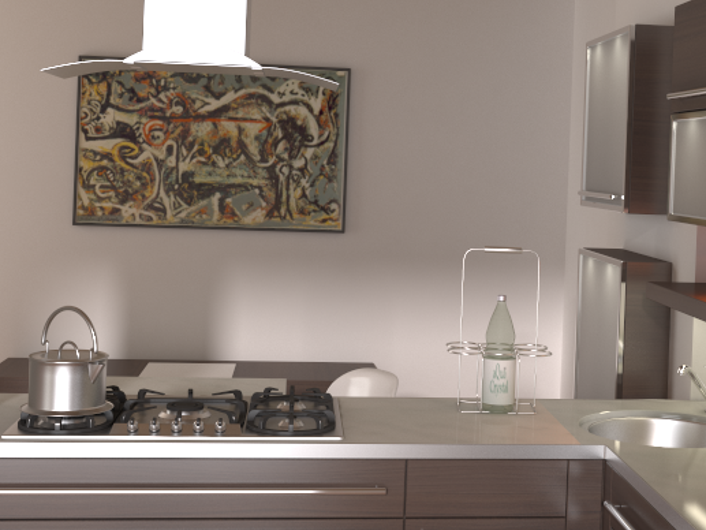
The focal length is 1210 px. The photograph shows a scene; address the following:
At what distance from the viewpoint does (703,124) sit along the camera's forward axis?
3.02 meters

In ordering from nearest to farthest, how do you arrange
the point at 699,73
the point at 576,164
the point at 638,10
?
the point at 699,73 → the point at 638,10 → the point at 576,164

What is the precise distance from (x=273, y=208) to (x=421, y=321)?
0.91m

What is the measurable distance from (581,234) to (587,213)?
0.16 m

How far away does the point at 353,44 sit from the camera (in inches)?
231

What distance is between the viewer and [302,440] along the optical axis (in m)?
2.99

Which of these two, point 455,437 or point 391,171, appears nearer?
point 455,437

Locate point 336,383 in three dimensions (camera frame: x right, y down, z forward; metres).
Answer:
(-0.05, 0.42, 4.43)

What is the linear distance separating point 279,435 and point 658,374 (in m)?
1.39

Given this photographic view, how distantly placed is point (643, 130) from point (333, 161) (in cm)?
238

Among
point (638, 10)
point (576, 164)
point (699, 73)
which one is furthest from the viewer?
point (576, 164)

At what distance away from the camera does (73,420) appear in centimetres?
306

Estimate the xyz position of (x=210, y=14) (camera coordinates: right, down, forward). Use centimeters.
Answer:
(-35, -62, 301)

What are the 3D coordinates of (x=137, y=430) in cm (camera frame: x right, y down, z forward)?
(-51, 39, 300)

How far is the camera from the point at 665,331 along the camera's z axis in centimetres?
379

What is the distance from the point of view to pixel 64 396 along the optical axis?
2998 millimetres

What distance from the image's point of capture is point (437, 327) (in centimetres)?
600

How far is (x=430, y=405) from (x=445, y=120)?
8.90 ft

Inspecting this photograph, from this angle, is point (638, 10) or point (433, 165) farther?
point (433, 165)

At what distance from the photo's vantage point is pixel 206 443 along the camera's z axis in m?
2.94

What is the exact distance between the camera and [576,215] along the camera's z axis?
576 centimetres

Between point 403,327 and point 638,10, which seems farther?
point 403,327

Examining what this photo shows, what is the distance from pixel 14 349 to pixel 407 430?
329 centimetres
